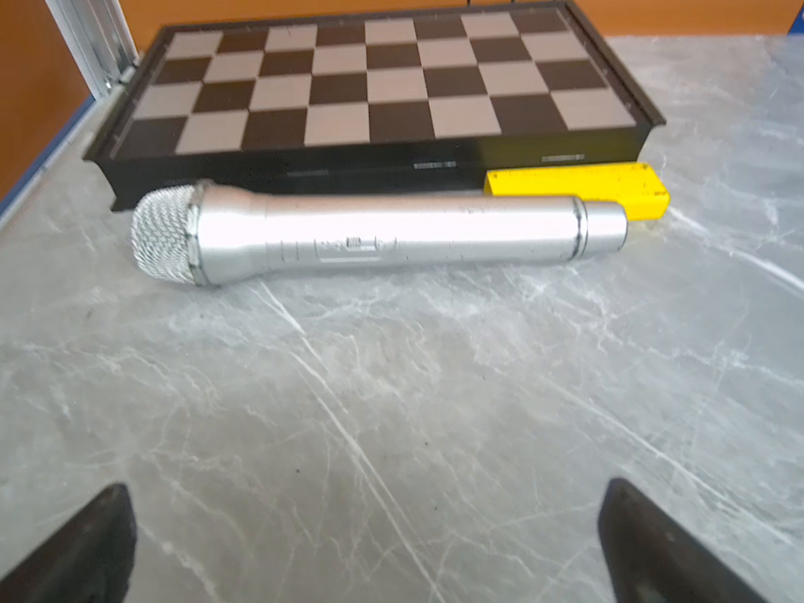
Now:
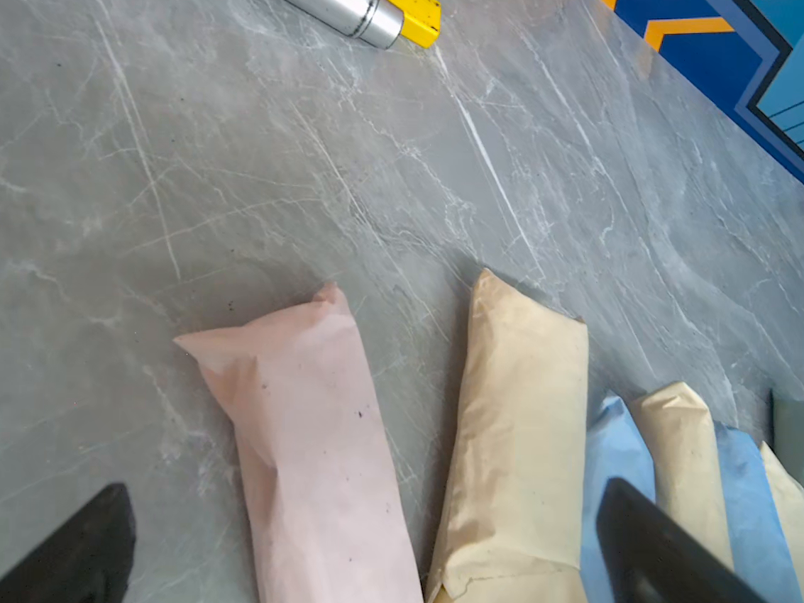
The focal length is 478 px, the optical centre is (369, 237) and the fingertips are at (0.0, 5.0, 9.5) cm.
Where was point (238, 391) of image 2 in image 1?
out of view
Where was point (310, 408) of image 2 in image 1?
out of view
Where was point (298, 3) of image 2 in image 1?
[496, 259]
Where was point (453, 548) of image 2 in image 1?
out of view
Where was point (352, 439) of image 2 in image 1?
out of view
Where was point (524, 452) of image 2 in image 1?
out of view
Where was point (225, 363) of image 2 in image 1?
out of view
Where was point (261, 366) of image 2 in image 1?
out of view
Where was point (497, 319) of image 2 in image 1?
out of view
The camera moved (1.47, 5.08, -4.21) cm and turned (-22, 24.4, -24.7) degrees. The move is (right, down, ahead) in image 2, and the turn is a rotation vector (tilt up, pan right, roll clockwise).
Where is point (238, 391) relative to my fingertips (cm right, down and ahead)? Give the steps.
Same point in image 1: out of view, so can't triangulate
Depth by eye ≈ 17.1 cm
Right of the camera ≈ -4.7 cm
Down from the camera ≈ 5.2 cm
Offset = (right, down, depth) - fingertips = (-4.7, 5.2, 17.1) - (0.0, 5.0, 9.5) = (-4.7, 0.2, 7.6) cm
Would closing now pinch that exact spot? no
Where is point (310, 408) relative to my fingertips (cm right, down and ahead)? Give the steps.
Same point in image 1: out of view, so can't triangulate
Depth by eye ≈ 17.6 cm
Right of the camera ≈ -2.2 cm
Down from the camera ≈ 5.9 cm
Offset = (right, down, depth) - fingertips = (-2.2, 5.9, 17.6) - (0.0, 5.0, 9.5) = (-2.2, 0.9, 8.1) cm
Would closing now pinch that exact spot? no
